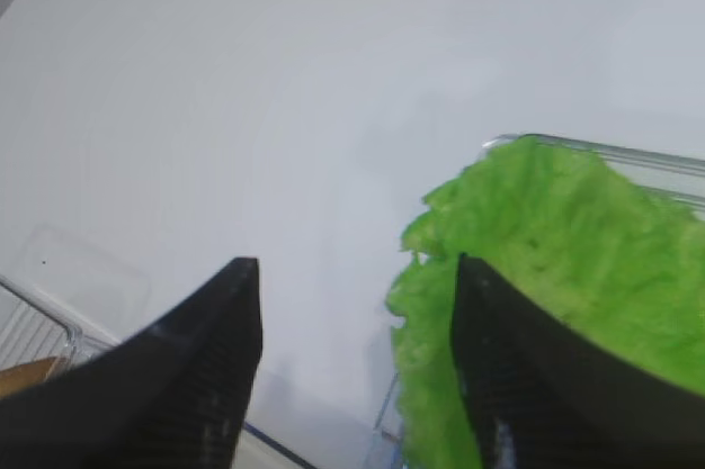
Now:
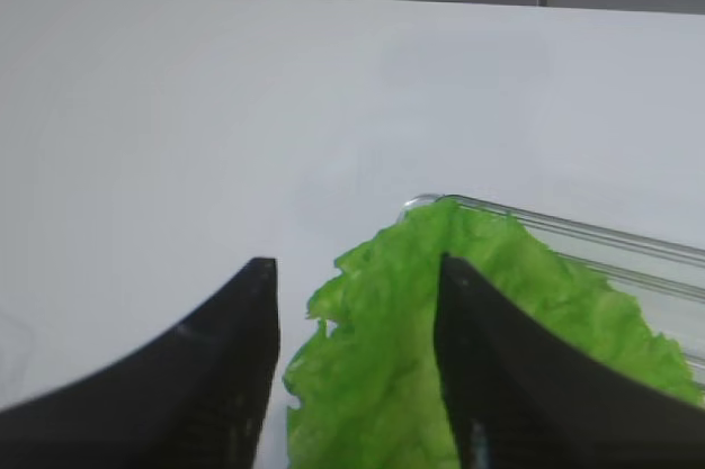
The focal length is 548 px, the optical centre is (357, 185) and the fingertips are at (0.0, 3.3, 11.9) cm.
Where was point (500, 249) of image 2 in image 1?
[581, 183]
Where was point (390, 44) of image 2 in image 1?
out of view
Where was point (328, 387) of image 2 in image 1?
[428, 307]
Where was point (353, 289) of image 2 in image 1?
[442, 223]
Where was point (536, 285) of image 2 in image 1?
[620, 217]
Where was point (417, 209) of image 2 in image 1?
[497, 148]
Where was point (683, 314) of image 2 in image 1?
out of view
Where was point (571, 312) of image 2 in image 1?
[656, 242]
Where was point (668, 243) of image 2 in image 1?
out of view
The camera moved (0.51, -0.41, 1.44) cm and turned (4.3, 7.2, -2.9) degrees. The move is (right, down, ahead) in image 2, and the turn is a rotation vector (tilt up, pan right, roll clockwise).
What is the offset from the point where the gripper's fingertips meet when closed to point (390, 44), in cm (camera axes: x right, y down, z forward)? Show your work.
Match in image 1: out of view, so can't triangulate
Depth: about 34.7 cm
Right of the camera = (x - centre x) * depth / focal length = (390 - 357) * 34.7 / 548 = 2.1 cm
Down from the camera = (y - centre y) * depth / focal length = (44 - 185) * 34.7 / 548 = -8.9 cm
From the fingertips = (right, down, depth) - fingertips = (2.1, -8.9, 34.7) - (0.0, 3.3, 11.9) = (2.1, -12.2, 22.8) cm
If I closed now, would that point be between the fingertips? no
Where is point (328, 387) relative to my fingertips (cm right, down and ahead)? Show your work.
Match in image 1: (428, 307)
Lens distortion: small
With the camera's turn undone = (428, 307) rotated by (-4.3, -7.2, 2.9) degrees = (352, 352)
Shift in y = 352 - 387 = -35 px
Pixels from centre = 352 - 185 = 167 px
Depth = (focal length * move down - pixels from centre * move ahead) / shift = (548 * (-0.41) - 167 * 1.44) / (-35) = (-224.68 - 240.48) / (-35) = -465.16 / (-35) = 13.3 cm
Right of the camera = (x - centre x) * depth / focal length = (328 - 357) * 13.3 / 548 = -0.7 cm
Down from the camera = (y - centre y) * depth / focal length = (387 - 185) * 13.3 / 548 = 4.9 cm
From the fingertips = (right, down, depth) - fingertips = (-0.7, 4.9, 13.3) - (0.0, 3.3, 11.9) = (-0.7, 1.6, 1.4) cm
If I closed now, would that point be between the fingertips? no
